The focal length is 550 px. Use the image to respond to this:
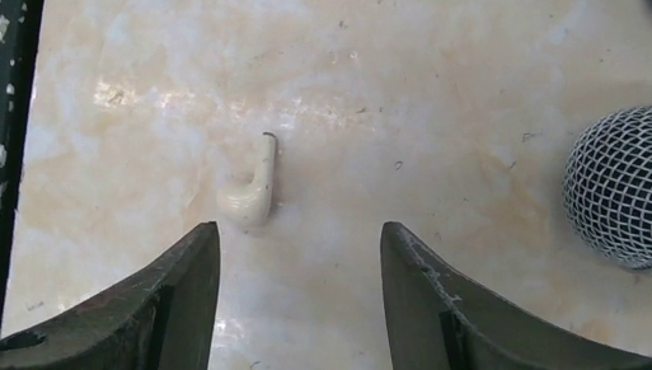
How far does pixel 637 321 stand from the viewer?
193 millimetres

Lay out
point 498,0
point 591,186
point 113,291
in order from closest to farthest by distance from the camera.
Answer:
point 113,291 → point 591,186 → point 498,0

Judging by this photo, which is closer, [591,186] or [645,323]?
[591,186]

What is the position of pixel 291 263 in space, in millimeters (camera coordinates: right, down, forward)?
(-12, 27, 195)

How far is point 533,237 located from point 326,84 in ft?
0.294

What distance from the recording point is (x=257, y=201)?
0.604 ft

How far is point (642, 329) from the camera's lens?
193mm

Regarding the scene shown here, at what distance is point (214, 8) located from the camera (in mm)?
192

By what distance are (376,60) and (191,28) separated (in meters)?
0.067

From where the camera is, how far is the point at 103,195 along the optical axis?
0.195 metres

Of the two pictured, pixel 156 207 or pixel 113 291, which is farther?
pixel 156 207

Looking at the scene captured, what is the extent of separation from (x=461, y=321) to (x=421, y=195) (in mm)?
110

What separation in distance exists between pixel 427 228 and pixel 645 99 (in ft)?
0.286

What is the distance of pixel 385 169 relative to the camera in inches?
7.59

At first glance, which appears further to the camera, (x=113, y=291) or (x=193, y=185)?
(x=193, y=185)

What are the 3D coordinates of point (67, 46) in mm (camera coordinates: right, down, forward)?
(-93, -50, 193)

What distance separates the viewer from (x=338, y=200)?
0.194m

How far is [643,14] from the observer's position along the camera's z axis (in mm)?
189

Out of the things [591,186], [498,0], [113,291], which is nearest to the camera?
[113,291]

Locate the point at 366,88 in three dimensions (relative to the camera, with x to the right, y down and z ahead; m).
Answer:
(0.014, -0.034, 0.192)

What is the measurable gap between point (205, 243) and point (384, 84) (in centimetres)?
9.5

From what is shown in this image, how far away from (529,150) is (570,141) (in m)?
0.014

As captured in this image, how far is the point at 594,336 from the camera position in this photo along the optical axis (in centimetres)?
19.4
